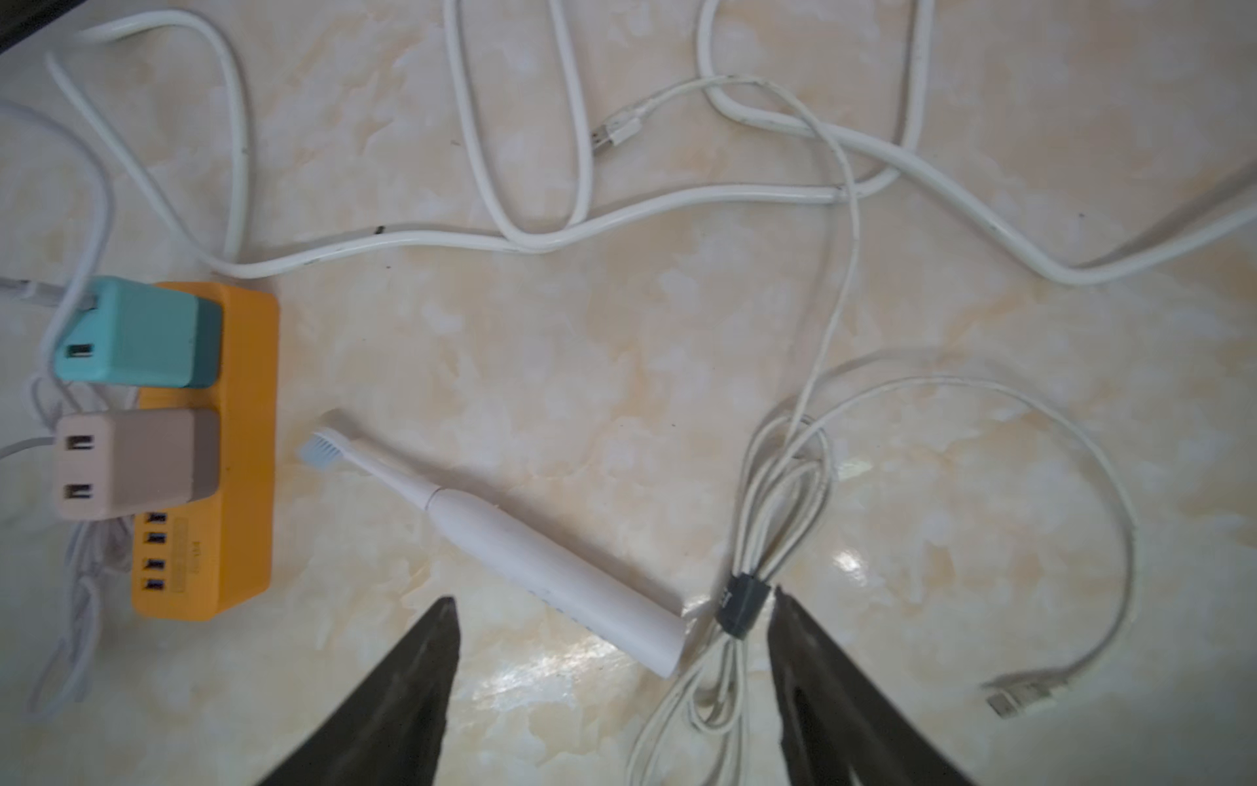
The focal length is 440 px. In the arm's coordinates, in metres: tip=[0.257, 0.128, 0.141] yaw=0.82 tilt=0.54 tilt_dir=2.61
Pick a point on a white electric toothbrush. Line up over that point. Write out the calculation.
White electric toothbrush: at (613, 610)
Spot straight below the gripper: (649, 502)
Error right in the image ≈ -0.016 m
Error up in the image ≈ -0.042 m
Image right, in the arm's axes = (cos(yaw), sin(yaw)) = (cos(0.82), sin(0.82)) = (0.682, 0.731)
Image up, in the arm's axes = (-sin(yaw), cos(yaw)) = (-0.731, 0.682)
Move = error right · image right + error up · image up = -0.016 · (0.682, 0.731) + (-0.042) · (-0.731, 0.682) = (0.020, -0.040) m
New position = tip + move = (0.257, 0.128) + (0.020, -0.040) = (0.277, 0.088) m
Distance to move = √(0.020² + (-0.040)²) = 0.045 m
Lined up before moving (within 0.02 m)? 0.045 ≥ 0.02, so no
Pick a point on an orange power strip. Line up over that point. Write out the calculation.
Orange power strip: at (203, 544)
Spot straight below the gripper: (649, 502)
Error right in the image ≈ -0.214 m
Error up in the image ≈ -0.020 m
Image right, in the arm's axes = (cos(yaw), sin(yaw)) = (cos(0.82), sin(0.82)) = (0.682, 0.731)
Image up, in the arm's axes = (-sin(yaw), cos(yaw)) = (-0.731, 0.682)
Move = error right · image right + error up · image up = -0.214 · (0.682, 0.731) + (-0.020) · (-0.731, 0.682) = (-0.131, -0.170) m
New position = tip + move = (0.257, 0.128) + (-0.131, -0.170) = (0.126, -0.042) m
Distance to move = √((-0.131)² + (-0.170)²) = 0.215 m
Lined up before moving (within 0.02 m)? 0.215 ≥ 0.02, so no
